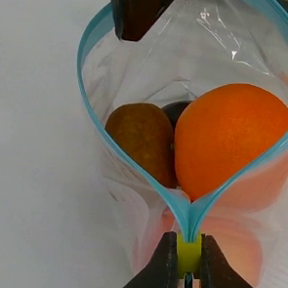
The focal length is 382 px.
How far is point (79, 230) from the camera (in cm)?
31.5
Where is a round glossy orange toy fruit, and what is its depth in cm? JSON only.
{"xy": [231, 135], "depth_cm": 20.7}
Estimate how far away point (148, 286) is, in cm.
9.3
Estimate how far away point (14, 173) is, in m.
0.340
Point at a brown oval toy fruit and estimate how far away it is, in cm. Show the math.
Position in the image: (140, 139)
Opposite edges: (119, 106), (174, 161)
Size in pixels = √((174 − 119)² + (161 − 106)²) = 78 px
True size ≈ 4.7 cm
Depth = focal length × true size / size in pixels = 382 × 4.7 / 78 = 23.0 cm
